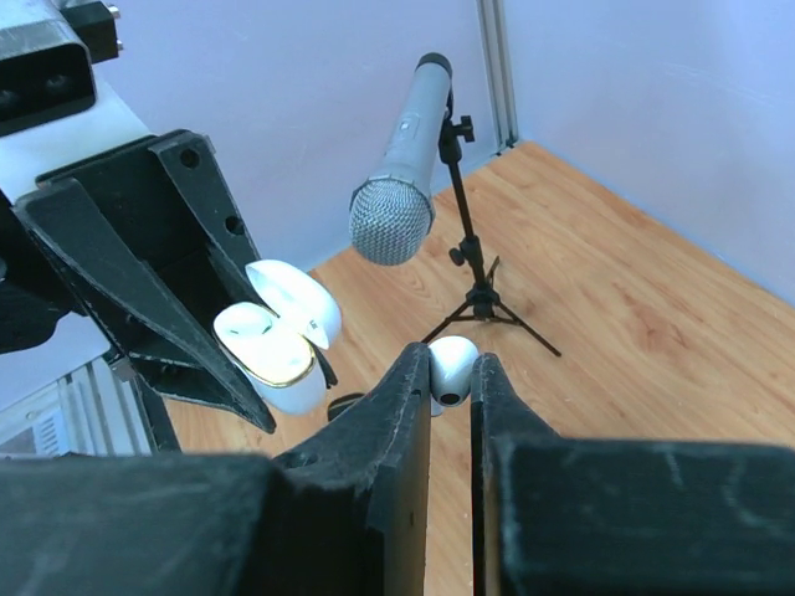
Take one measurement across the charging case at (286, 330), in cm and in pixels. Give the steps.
True span ≈ 4.5 cm
Edge pixels: (253, 386), (315, 282)
Span in pixels = √((315 − 253)² + (386 − 282)²) = 121 px
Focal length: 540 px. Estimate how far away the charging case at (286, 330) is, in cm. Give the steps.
Depth = focal length × true span ÷ span in pixels = 540 × 4.5 ÷ 121 = 20.1 cm
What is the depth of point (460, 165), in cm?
96.0
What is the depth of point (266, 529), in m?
0.038
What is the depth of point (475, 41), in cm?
85.0
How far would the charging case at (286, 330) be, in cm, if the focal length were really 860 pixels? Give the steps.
Depth = focal length × true span ÷ span in pixels = 860 × 4.5 ÷ 121 = 32.0 cm
